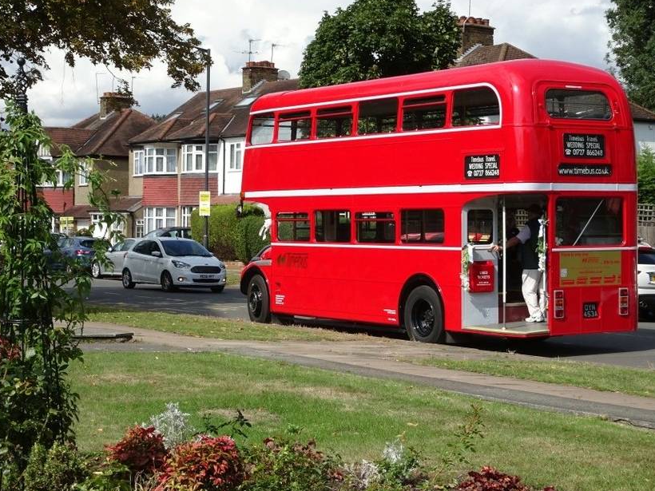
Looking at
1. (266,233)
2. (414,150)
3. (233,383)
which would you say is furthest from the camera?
(266,233)

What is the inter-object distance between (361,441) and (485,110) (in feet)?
33.4

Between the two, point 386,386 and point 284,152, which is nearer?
point 386,386

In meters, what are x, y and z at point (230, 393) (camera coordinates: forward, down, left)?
(11.42, 1.47, 0.97)

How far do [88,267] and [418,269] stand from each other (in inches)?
516

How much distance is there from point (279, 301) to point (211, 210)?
1392 inches

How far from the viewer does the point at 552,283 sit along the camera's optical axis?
58.2ft

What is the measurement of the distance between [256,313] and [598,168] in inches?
333

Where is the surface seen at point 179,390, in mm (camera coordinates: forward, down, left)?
(11623, 1468, 1504)

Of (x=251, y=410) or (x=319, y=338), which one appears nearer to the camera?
(x=251, y=410)

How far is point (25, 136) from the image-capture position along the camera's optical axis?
21.2 ft

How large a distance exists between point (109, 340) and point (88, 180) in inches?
437

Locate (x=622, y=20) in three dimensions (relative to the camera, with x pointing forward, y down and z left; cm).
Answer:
(6611, -1297, -1700)

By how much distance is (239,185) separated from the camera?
6278cm

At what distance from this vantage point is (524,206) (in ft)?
60.6

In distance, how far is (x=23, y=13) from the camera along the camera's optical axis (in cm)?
2761

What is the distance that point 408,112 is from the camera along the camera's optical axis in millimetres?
19744

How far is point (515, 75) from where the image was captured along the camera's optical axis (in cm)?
1766

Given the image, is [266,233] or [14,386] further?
[266,233]

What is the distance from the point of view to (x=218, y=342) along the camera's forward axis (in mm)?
17770

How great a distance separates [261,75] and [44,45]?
41453mm

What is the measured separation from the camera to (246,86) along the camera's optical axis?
233 ft

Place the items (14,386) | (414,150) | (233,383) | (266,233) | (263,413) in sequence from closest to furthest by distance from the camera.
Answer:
(14,386) < (263,413) < (233,383) < (414,150) < (266,233)
